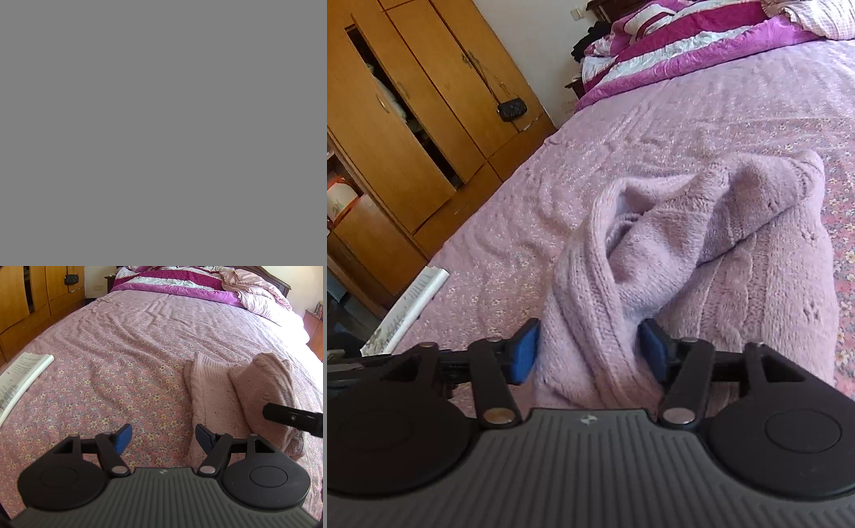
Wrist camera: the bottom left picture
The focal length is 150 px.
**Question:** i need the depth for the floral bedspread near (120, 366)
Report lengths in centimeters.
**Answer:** 29.1 cm

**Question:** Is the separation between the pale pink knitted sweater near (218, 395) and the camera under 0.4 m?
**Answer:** yes

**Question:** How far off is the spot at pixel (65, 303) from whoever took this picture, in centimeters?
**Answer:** 150.2 cm

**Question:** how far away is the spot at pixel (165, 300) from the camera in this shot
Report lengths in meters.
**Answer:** 0.764 m

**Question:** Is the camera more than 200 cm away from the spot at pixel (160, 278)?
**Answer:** no

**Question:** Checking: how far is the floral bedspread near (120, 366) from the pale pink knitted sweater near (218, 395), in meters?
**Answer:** 0.192 m

